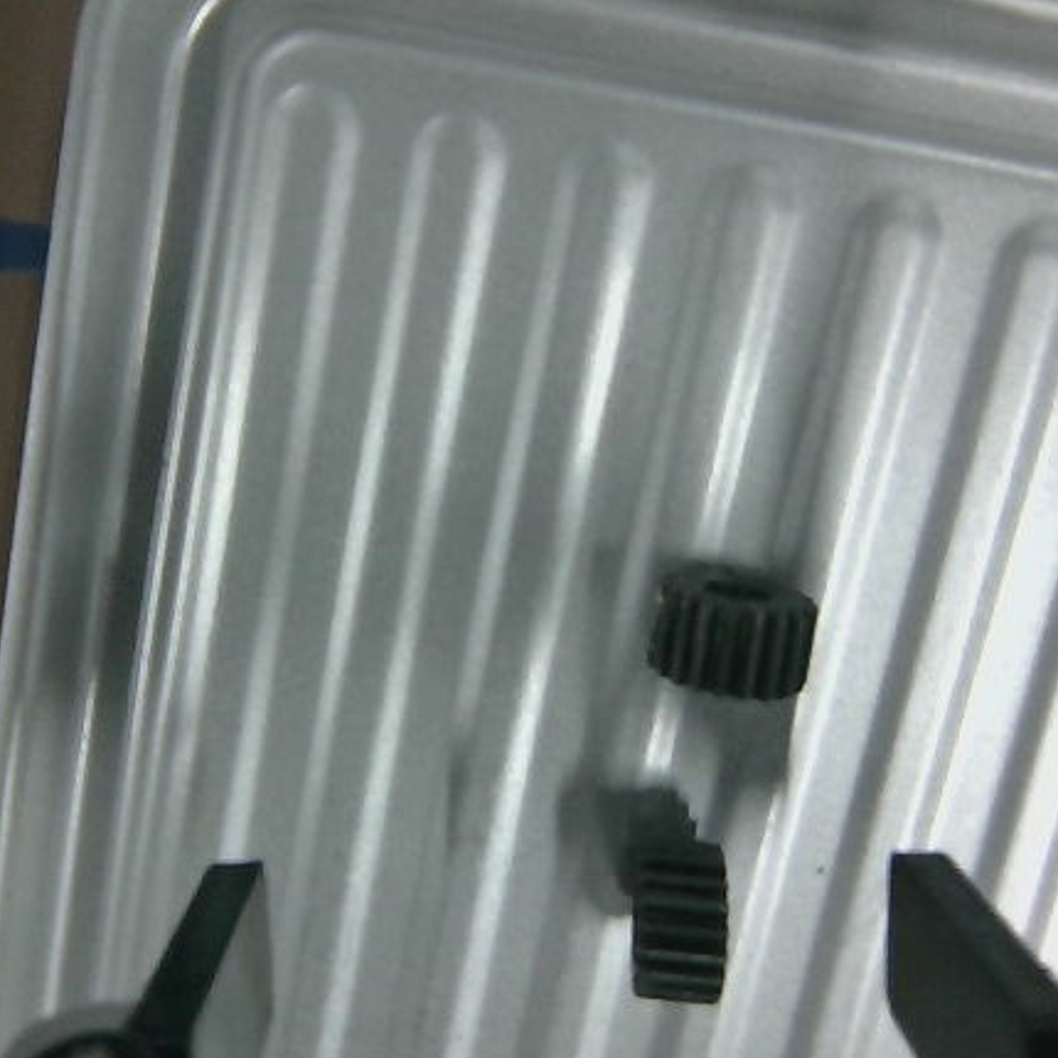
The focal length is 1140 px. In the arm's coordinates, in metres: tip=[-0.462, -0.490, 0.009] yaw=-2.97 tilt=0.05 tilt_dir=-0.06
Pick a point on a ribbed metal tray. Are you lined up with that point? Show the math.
Ribbed metal tray: at (522, 254)
Where the gripper would land: (569, 852)
Offset right in the picture ≈ -0.005 m
Offset up in the picture ≈ 0.089 m
Picture right, in the arm's axes = (cos(yaw), sin(yaw)) = (cos(-2.97), sin(-2.97)) = (-0.985, -0.171)
Picture up, in the arm's axes = (-sin(yaw), cos(yaw)) = (0.171, -0.985)
Move = offset right × picture right + offset up × picture up = -0.005 × (-0.985, -0.171) + 0.089 × (0.171, -0.985) = (0.020, -0.087) m
New position = tip + move = (-0.462, -0.490) + (0.020, -0.087) = (-0.442, -0.577) m
Distance to move = √(0.020² + (-0.087)²) = 0.089 m
Lined up (within 0.02 m)? 0.089 ≥ 0.02, so no
